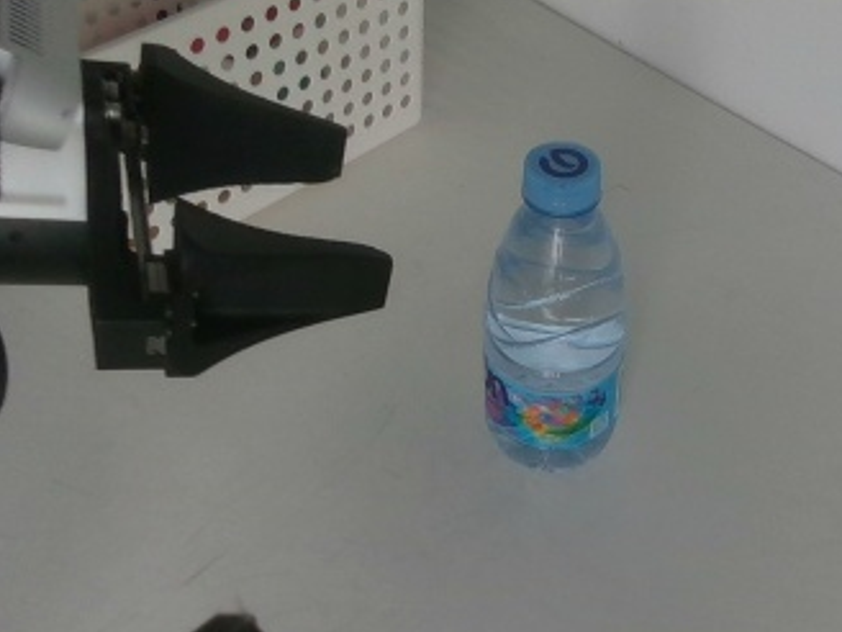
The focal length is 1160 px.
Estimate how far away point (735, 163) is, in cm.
74.7
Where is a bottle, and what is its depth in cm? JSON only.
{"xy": [558, 309], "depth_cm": 47.0}
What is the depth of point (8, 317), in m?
0.614
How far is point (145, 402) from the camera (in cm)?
57.7
